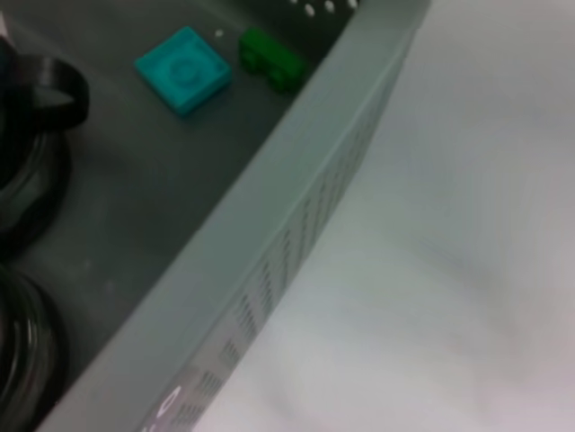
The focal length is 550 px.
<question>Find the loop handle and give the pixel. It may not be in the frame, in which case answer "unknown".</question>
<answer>[59, 90]</answer>
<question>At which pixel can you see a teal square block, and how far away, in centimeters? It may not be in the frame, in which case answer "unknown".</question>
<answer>[184, 68], 25.7 centimeters</answer>
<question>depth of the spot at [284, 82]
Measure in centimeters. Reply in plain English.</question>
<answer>About 25.7 centimeters.</answer>
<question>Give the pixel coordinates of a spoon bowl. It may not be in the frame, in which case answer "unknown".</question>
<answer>unknown</answer>
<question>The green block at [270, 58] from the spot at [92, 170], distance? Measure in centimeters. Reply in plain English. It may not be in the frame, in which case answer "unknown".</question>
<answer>roughly 9.6 centimeters</answer>
